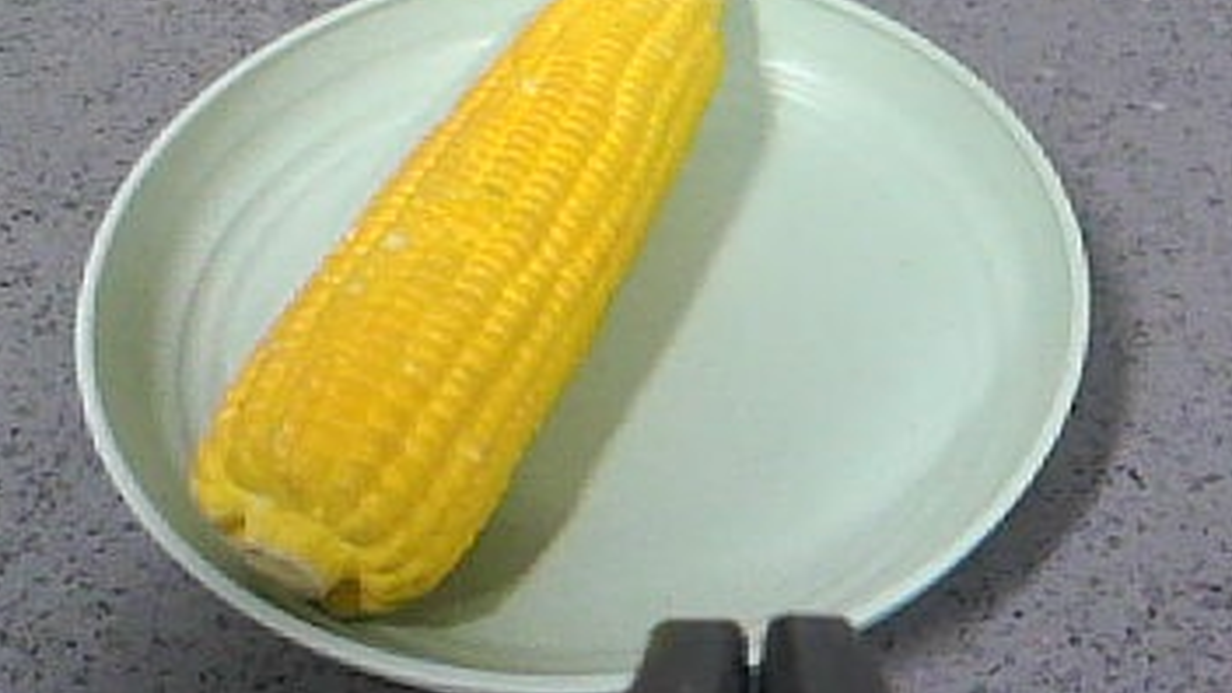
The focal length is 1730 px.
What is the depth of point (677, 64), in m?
0.35
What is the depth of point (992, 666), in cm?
29.2
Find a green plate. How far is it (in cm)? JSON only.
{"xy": [817, 400], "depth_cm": 32.1}
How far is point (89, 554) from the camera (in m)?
0.30
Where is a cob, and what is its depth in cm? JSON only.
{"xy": [365, 439], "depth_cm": 28.1}
